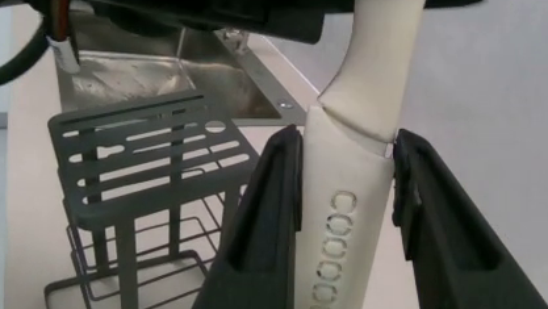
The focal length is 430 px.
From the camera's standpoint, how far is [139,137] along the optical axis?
11.85 inches

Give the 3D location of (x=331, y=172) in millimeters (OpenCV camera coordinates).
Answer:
(14, 5, 105)

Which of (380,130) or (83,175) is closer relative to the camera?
(380,130)

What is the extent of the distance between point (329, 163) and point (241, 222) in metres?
0.03

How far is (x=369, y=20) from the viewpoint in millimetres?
97

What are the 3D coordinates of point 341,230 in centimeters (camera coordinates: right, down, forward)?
(1.8, 2.0, 11.1)

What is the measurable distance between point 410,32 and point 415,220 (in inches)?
1.73

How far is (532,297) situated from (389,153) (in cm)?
4.7

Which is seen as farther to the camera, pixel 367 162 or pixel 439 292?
pixel 367 162

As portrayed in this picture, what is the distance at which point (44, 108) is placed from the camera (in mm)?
640

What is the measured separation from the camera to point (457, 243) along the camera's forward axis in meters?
0.08

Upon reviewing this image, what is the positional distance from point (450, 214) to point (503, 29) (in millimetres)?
581

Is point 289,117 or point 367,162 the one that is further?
point 289,117

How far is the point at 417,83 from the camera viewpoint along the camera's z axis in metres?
0.71

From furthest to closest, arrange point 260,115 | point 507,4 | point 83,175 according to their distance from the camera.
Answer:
1. point 260,115
2. point 507,4
3. point 83,175

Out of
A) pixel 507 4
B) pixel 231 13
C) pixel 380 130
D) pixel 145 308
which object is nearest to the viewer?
pixel 380 130

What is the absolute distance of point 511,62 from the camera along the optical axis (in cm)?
55.4

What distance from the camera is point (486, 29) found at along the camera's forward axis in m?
0.58

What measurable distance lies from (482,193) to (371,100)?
0.59 meters

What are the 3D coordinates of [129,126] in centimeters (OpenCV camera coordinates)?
(-9.9, -1.9, 30.6)

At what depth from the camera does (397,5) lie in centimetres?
9.6

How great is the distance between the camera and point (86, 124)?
0.31 m

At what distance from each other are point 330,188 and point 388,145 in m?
0.02
